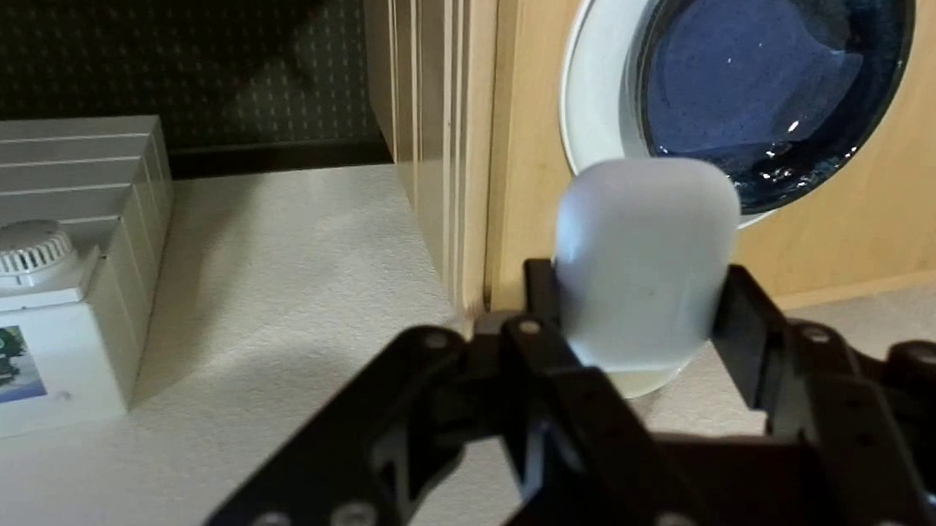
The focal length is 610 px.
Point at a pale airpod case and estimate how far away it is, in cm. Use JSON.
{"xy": [648, 246], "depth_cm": 14.9}
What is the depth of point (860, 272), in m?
0.613
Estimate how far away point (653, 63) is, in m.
0.395
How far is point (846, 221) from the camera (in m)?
0.568
